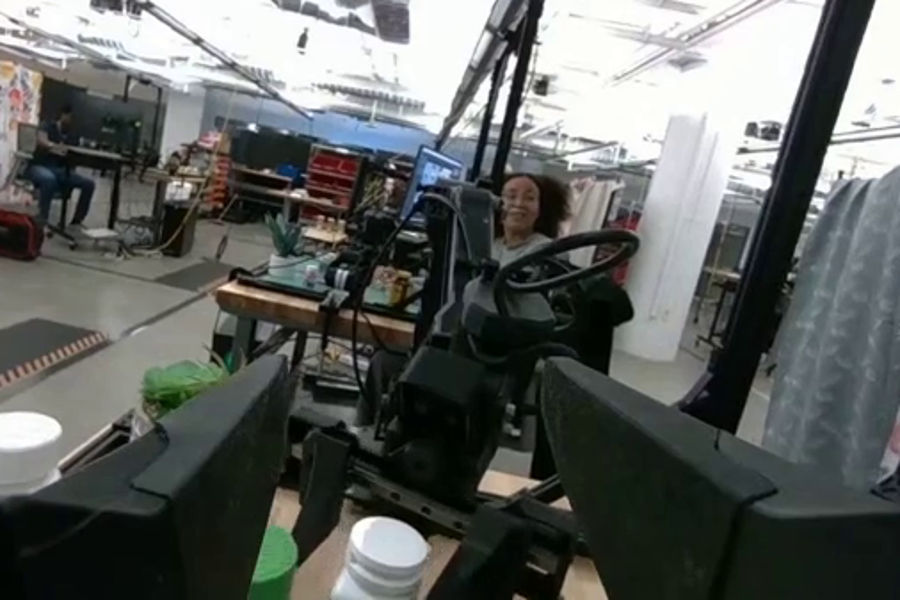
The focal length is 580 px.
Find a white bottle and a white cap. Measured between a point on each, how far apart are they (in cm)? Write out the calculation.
White bottle: pixel (388, 549), depth ≈ 28.8 cm
White cap: pixel (11, 456), depth ≈ 27.7 cm
Difference in the image plane ≈ 19.0 cm
Depth difference = 28.8 - 27.7 = 1.1 cm
Distance = √(difference in the image plane² + depth difference²) = √(19.0² + 1.1²) = 19.0 cm
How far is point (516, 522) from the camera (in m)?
0.332
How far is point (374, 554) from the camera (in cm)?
28.1
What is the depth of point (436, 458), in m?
0.364
